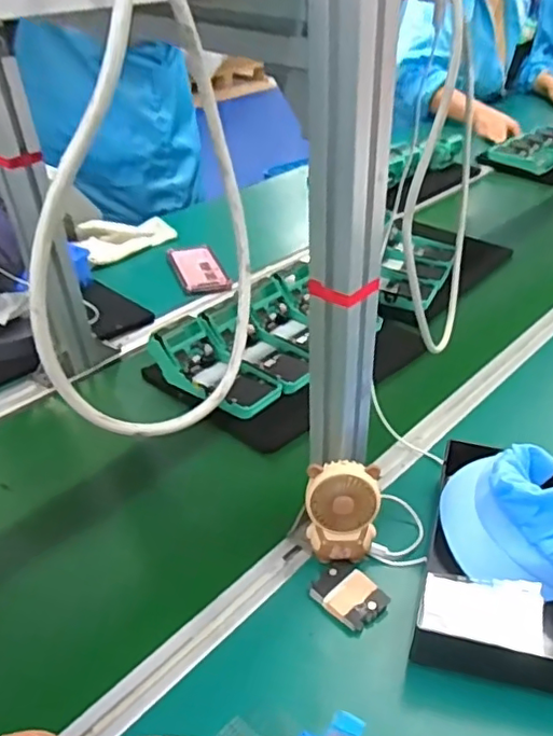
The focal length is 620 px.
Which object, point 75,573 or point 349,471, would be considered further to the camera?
point 75,573

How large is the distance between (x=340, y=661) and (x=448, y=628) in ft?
0.346

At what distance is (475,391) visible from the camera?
0.873 metres

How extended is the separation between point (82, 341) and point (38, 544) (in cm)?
36.2

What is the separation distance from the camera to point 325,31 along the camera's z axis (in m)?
0.439

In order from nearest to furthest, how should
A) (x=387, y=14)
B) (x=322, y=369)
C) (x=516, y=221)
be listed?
(x=387, y=14), (x=322, y=369), (x=516, y=221)

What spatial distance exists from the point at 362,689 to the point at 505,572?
0.182 meters

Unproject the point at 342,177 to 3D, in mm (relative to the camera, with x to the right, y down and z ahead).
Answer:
(49, -125, 470)

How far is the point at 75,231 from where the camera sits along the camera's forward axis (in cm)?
134.3

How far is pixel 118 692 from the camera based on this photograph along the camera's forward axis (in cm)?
49.9

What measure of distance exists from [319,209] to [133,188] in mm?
1186

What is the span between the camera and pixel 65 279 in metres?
0.910

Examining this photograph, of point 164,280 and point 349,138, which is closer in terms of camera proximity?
point 349,138

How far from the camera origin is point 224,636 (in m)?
0.547

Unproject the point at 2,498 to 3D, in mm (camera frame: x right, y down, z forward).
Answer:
(-324, 164, 764)

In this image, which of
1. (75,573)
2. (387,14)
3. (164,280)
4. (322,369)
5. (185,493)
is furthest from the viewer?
(164,280)

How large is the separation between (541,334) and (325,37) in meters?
0.705

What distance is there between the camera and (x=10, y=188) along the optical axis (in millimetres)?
846

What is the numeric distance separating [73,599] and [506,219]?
1396mm

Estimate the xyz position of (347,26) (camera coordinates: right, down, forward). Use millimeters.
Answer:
(47, -196, 425)

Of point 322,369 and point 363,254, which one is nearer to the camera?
point 363,254

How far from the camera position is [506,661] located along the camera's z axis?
498mm

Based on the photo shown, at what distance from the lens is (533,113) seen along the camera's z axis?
2397 mm
